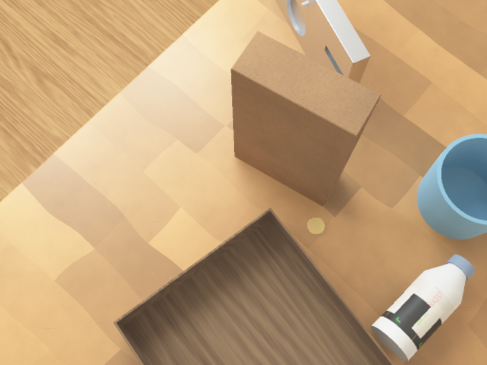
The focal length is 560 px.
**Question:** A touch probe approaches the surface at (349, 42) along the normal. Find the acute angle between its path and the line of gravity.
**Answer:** 0 degrees.

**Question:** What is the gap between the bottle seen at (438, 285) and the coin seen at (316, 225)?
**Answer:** 4.6 inches.

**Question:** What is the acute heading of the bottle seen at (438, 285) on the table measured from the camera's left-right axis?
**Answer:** 43 degrees.

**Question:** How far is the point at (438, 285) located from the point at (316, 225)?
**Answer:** 6.2 inches.

